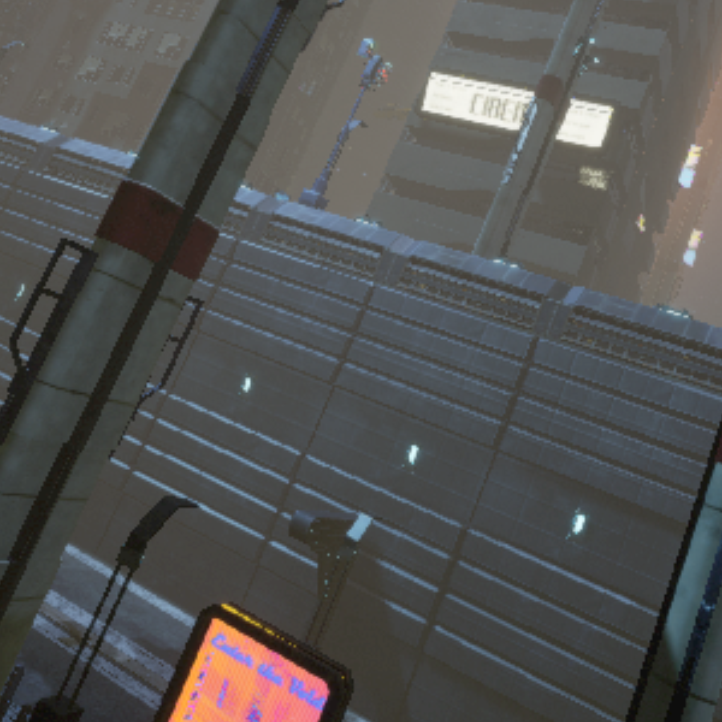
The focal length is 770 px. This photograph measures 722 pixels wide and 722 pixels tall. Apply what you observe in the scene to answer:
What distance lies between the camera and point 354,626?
2406cm

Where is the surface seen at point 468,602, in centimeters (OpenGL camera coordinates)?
(321, -678, -2265)

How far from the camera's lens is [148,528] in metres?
12.9

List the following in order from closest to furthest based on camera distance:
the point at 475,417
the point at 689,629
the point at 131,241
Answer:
the point at 689,629
the point at 131,241
the point at 475,417

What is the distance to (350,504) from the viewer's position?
81.2 feet

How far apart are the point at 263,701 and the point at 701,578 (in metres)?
16.0

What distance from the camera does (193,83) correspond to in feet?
45.2

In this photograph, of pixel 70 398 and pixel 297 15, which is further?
pixel 297 15

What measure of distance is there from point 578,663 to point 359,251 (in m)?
14.6

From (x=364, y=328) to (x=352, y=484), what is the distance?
5.02m

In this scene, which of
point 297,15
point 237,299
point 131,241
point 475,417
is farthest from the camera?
point 237,299

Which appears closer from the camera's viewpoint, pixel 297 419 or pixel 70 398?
pixel 70 398

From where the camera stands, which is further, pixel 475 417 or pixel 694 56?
pixel 694 56

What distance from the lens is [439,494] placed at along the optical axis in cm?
2375

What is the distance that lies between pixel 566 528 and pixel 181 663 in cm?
1326

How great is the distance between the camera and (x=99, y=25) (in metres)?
56.8

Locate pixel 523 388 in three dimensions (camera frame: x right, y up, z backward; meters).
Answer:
(5.01, -0.77, -23.04)

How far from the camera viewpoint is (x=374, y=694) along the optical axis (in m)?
23.4

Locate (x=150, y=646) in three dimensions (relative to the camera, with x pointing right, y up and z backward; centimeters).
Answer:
(-550, -758, -2296)

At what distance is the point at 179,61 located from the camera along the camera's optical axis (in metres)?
52.6

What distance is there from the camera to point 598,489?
21556 millimetres

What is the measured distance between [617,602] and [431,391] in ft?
26.5

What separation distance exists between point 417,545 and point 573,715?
614cm
